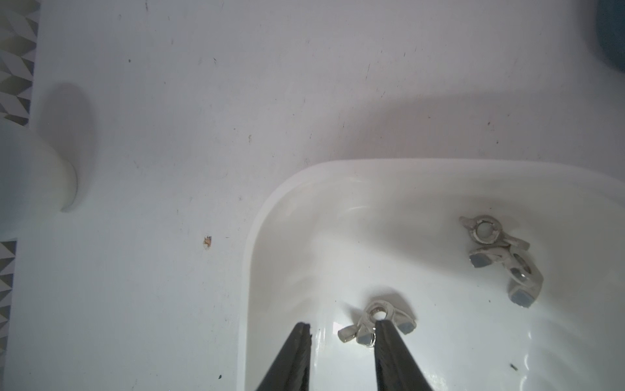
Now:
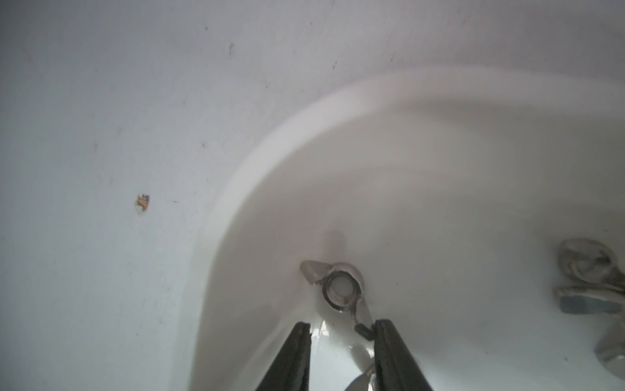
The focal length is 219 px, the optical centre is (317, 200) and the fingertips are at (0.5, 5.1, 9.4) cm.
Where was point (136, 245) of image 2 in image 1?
[205, 270]
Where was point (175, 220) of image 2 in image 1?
[228, 249]
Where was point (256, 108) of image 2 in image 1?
[268, 170]
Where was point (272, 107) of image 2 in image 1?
[278, 167]
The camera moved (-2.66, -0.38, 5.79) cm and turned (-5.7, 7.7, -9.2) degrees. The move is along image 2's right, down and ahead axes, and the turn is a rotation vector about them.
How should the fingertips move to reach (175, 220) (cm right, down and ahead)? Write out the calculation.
Match in image 1: (228, 249)
Lens distortion: small
Corrected for the turn = (228, 249) rotated by (5.7, -7.7, 9.2) degrees = (188, 211)
Shift in x = 188 - 175 = 13 px
Pixels from centre = 188 - 317 = -129 px
Depth = (focal length × move right - pixels from centre × move ahead) / shift = (219 × (-2.66) - (-129) × 5.79) / 13 = (-582.54 - (-746.91)) / 13 = 164.37 / 13 = 12.6 cm
Right of the camera = (x - centre x) × depth / focal length = (175 - 317) × 12.6 / 219 = -8.2 cm
Down from the camera = (y - centre y) × depth / focal length = (220 - 200) × 12.6 / 219 = 1.2 cm
From the fingertips = (right, down, depth) - fingertips = (-8.2, 1.2, 12.6) - (0.5, 5.1, 9.4) = (-8.7, -3.9, 3.2) cm
Would closing now pinch that exact spot? no
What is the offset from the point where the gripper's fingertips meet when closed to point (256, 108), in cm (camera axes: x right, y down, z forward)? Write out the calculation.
Match in image 1: (268, 170)
Lens distortion: small, but non-square pixels can throw off triangulation
Depth by eye ≈ 11.2 cm
Right of the camera ≈ -3.1 cm
Down from the camera ≈ -4.4 cm
From the fingertips = (right, down, depth) - fingertips = (-3.1, -4.4, 11.2) - (0.5, 5.1, 9.4) = (-3.6, -9.5, 1.8) cm
Would closing now pinch that exact spot? no
